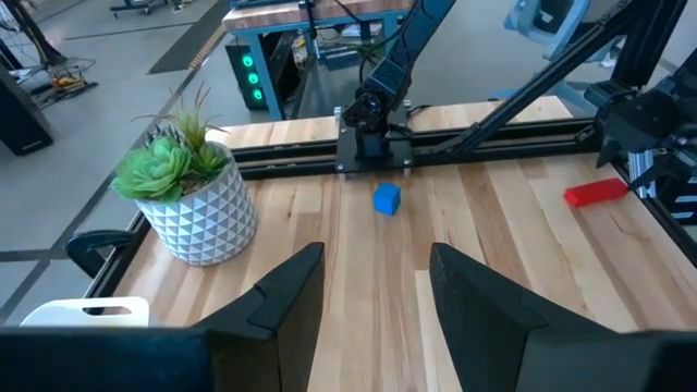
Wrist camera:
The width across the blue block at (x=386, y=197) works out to 4 centimetres.
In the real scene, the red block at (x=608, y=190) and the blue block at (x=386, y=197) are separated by 31 centimetres, point to point.
